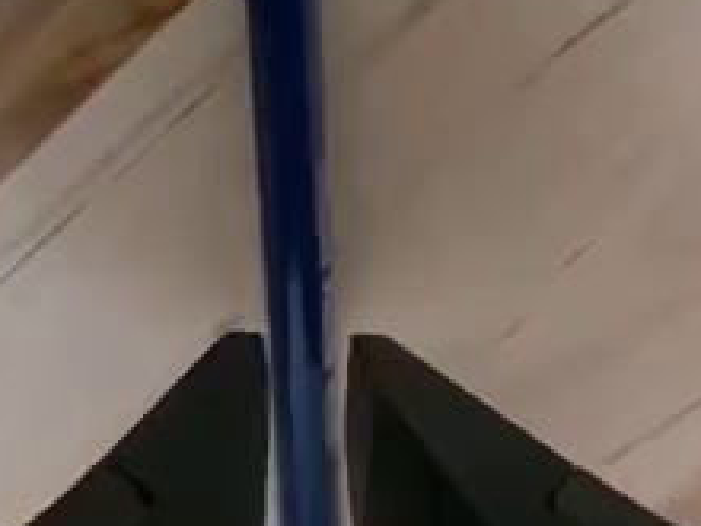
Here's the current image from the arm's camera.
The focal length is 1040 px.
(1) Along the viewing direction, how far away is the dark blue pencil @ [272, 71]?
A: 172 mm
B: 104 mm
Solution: B: 104 mm
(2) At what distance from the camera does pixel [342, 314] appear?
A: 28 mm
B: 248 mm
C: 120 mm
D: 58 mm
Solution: C: 120 mm
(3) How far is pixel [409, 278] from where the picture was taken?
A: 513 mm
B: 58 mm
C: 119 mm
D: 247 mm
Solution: C: 119 mm
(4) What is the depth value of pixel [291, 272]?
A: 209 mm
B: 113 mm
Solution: B: 113 mm
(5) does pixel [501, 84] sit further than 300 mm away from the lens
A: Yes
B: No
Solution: B: No
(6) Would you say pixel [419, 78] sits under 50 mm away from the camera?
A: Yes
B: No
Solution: B: No
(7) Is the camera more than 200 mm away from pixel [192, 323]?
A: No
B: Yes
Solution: A: No
